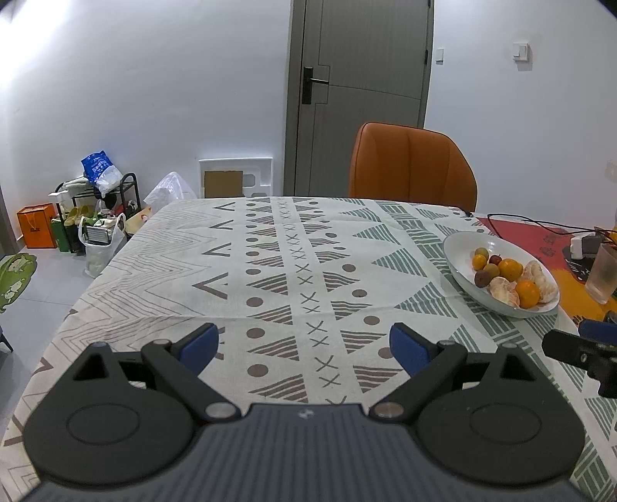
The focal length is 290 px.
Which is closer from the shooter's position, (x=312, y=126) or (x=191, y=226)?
(x=191, y=226)

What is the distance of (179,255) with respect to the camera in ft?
1.273

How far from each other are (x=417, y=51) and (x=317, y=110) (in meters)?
0.793

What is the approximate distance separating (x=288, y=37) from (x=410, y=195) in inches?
48.42

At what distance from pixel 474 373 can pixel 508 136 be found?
1.306 metres

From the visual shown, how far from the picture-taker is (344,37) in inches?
52.12

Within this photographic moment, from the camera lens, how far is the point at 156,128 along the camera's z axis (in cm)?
148.9

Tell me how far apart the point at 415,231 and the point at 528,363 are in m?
0.439

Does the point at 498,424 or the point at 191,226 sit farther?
the point at 191,226

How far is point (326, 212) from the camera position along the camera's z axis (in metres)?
0.535

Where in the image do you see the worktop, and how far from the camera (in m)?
(270, 270), 0.359 m

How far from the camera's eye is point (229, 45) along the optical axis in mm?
1286

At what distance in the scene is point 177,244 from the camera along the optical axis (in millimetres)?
413

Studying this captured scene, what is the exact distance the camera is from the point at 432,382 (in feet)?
0.227

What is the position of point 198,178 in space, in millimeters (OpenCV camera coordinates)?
(-689, -506, 1702)

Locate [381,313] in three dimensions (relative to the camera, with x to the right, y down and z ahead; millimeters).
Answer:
(87, 63, 314)

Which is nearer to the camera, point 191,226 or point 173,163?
point 191,226

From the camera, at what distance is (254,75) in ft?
4.634
